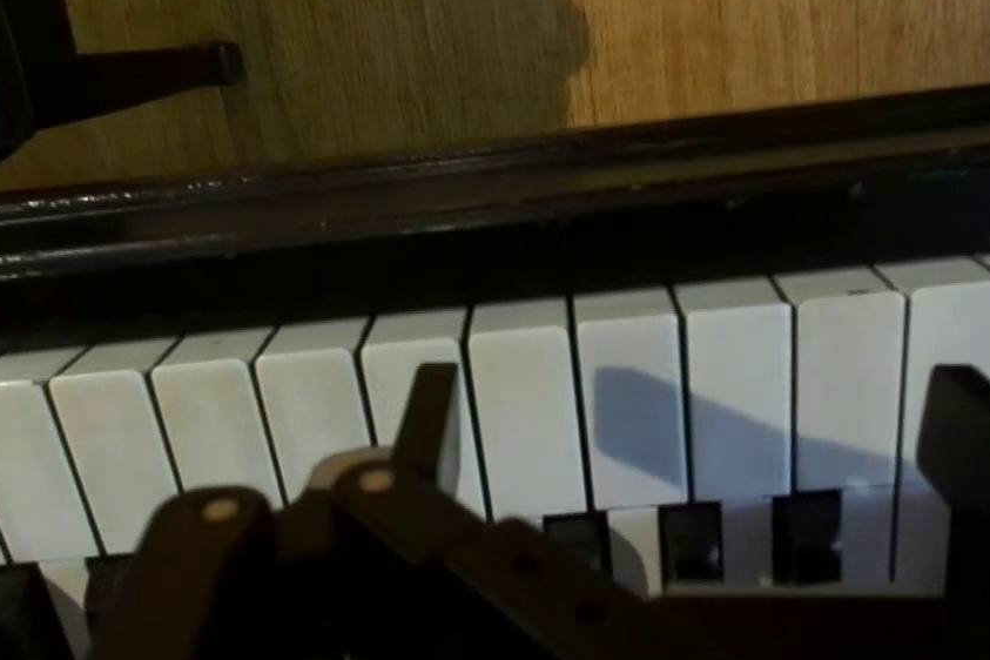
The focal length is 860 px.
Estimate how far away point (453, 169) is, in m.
0.241
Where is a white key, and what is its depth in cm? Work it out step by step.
Pixel: (626, 318)
Endpoints: (624, 292), (641, 505)
Size in pixels = sqrt((641 - 624)^2 + (505 - 292)^2) = 214 px
Real size: about 5.0 cm
Distance from the camera = focal length * real size / size in pixels = 860 * 5.0 / 214 = 20.1 cm
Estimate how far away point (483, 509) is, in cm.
20.2
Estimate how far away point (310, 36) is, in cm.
88.7
